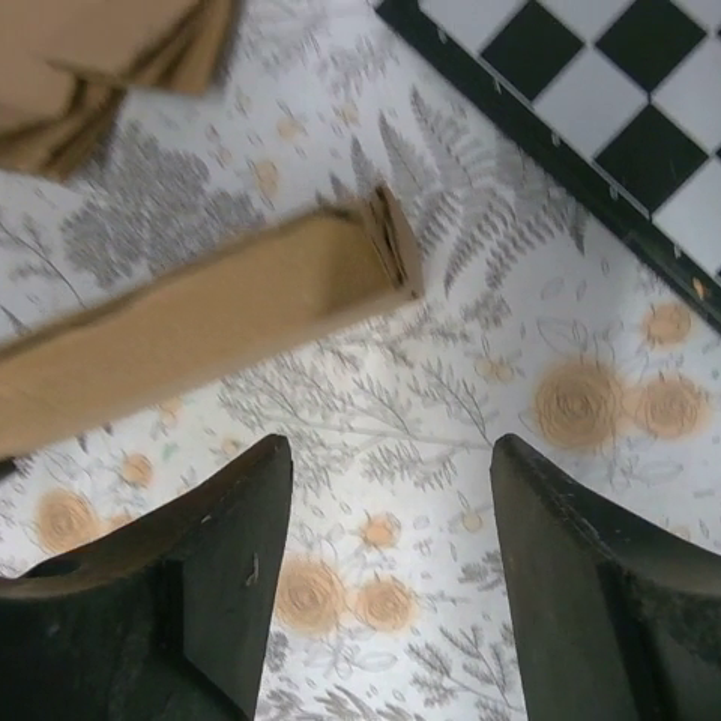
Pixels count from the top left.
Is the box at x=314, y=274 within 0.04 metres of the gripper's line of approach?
Yep
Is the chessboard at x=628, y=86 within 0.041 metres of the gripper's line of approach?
Nope
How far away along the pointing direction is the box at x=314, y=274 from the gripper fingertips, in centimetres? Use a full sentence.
In the pointing direction, the distance still to close between the jaws and the box at x=314, y=274 is 5.2 centimetres.
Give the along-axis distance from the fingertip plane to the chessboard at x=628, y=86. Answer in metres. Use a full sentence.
The forward offset of the chessboard at x=628, y=86 from the gripper's fingertips along the gripper's pointing direction is 0.191 metres.
